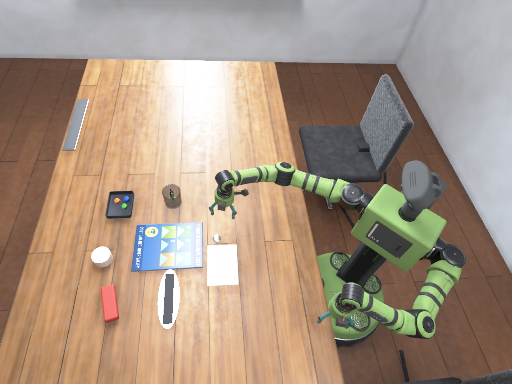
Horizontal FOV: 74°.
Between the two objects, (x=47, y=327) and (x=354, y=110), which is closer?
(x=47, y=327)

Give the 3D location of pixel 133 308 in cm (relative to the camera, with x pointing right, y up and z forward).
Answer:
(-51.9, -49.4, 145.2)

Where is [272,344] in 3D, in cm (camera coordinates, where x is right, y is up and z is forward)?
(6.8, -63.0, 141.5)

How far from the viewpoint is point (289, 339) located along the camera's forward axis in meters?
1.432

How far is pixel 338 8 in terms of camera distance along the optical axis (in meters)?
3.416

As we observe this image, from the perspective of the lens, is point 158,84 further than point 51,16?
No

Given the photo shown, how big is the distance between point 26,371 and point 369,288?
1.776m

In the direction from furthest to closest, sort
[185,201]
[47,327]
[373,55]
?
[373,55]
[185,201]
[47,327]

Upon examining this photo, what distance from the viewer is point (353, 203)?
138.8cm

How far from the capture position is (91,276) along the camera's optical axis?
1517mm

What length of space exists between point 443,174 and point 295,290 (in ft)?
7.229

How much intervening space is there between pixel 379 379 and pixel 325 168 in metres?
1.329

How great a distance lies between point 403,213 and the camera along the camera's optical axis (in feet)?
4.251

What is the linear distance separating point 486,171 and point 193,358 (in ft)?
8.654

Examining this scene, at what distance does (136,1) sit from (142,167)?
2130mm

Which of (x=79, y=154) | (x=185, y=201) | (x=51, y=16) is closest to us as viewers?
(x=185, y=201)

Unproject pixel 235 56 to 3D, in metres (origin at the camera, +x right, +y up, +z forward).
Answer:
(-0.224, 1.478, 3.736)

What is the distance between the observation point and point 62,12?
3.190 m

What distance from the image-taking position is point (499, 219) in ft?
8.628

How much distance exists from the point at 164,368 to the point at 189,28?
314.8cm

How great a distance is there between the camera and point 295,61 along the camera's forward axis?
12.668 ft

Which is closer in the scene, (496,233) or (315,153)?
(315,153)

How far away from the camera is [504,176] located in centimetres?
257.2
